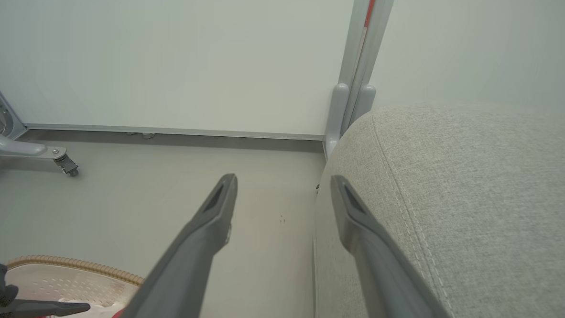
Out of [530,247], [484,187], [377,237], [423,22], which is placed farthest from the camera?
[423,22]

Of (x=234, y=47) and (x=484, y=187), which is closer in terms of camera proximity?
(x=484, y=187)

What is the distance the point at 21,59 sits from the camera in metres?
0.541

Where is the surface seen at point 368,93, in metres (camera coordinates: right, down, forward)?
(0.214, -0.165, 0.594)

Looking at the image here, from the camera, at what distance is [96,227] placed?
20.12 inches

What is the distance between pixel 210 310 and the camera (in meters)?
0.405

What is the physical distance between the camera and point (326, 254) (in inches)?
11.11

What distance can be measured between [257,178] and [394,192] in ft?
1.540

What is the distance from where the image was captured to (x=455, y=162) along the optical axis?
20.5 cm

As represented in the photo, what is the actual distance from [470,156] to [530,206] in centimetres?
5.8

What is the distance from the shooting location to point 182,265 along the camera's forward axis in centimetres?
6.5

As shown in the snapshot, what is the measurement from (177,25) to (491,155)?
1.926 feet

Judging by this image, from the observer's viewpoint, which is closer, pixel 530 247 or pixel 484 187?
pixel 530 247

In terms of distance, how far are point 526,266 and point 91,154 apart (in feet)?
3.016

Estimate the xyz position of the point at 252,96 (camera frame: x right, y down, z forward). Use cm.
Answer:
(-7.8, -16.2, 61.4)

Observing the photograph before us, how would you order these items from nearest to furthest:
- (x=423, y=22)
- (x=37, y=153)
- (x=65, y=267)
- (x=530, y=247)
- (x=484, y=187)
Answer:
(x=530, y=247) → (x=484, y=187) → (x=65, y=267) → (x=423, y=22) → (x=37, y=153)

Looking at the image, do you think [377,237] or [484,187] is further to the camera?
[484,187]

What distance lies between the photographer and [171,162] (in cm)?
67.7

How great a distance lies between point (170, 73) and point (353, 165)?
51.8 cm

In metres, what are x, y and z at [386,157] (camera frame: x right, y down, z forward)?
(0.106, -0.002, 0.241)

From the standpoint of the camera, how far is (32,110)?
2.081 feet

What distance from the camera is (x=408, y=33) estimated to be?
0.513 metres

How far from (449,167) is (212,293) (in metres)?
0.428
